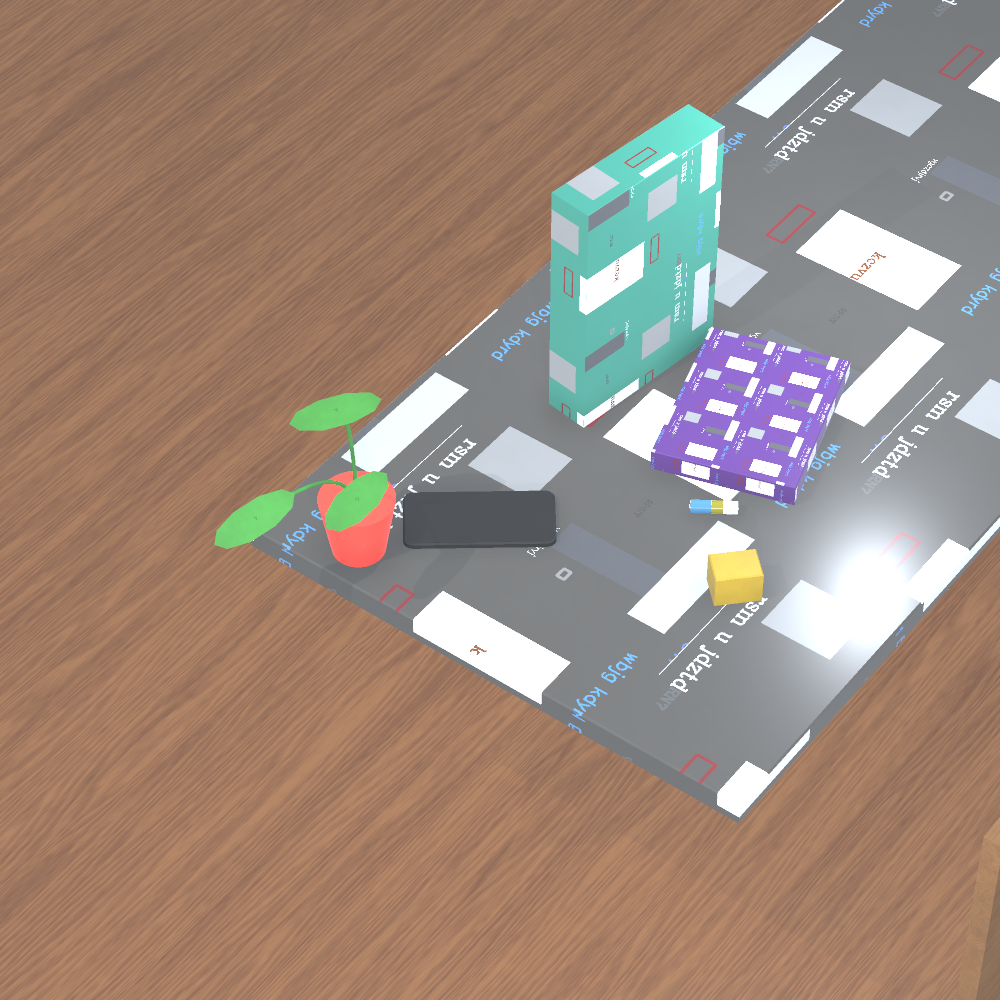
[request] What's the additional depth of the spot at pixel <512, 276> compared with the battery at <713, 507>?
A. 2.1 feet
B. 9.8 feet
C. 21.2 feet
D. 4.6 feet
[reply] D
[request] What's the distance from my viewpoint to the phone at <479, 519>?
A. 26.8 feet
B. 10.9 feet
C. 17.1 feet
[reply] B
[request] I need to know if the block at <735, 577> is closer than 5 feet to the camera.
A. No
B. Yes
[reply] A
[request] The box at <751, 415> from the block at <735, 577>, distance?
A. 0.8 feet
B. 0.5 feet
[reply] A
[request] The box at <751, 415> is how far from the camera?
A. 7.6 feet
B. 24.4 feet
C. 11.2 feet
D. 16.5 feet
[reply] C
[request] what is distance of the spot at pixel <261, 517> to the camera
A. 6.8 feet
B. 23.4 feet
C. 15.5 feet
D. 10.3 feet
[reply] D
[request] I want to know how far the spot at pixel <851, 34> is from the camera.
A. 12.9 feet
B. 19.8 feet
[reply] A
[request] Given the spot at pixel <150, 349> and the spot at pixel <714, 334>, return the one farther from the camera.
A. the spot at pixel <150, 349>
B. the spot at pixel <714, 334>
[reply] A
